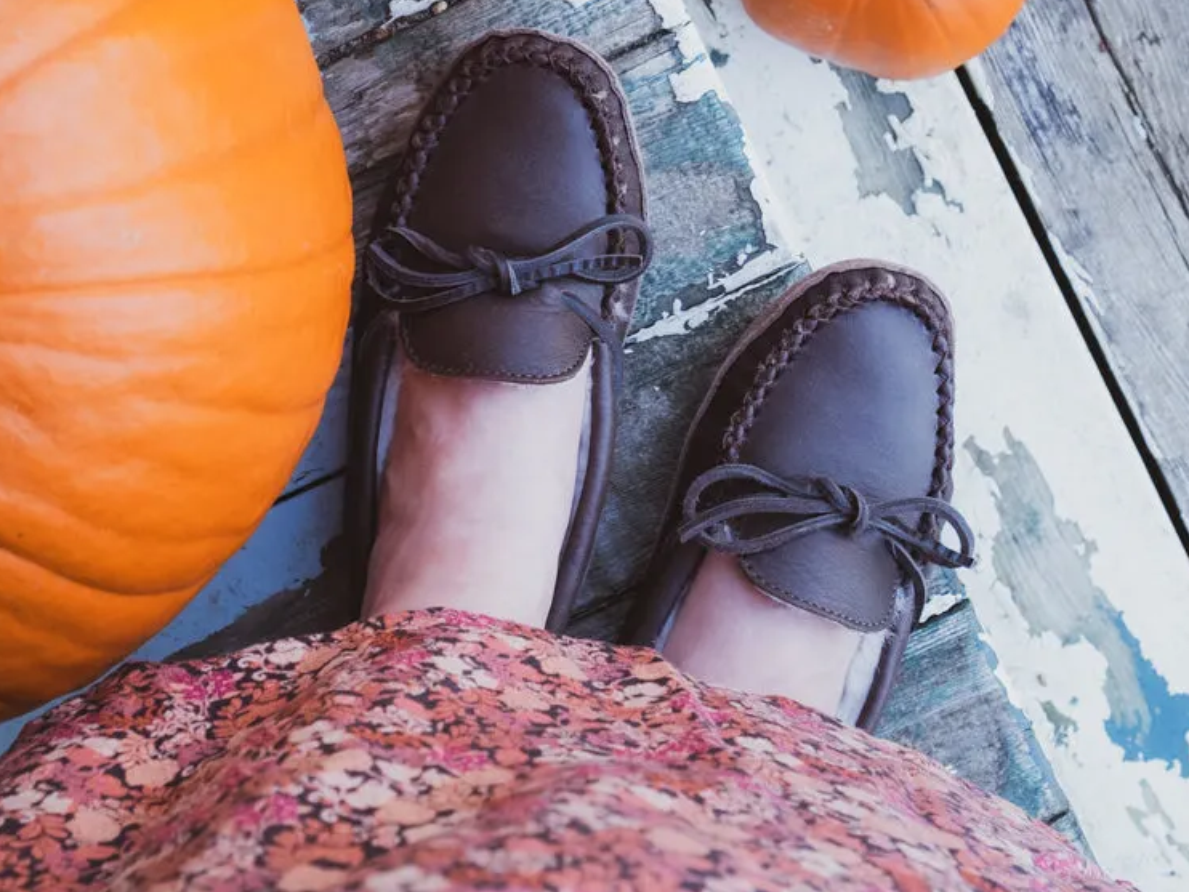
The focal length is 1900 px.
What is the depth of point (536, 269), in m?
0.719
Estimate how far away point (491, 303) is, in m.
0.733
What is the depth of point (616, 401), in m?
0.746
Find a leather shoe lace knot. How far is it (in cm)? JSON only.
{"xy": [814, 511], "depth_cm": 73.7}
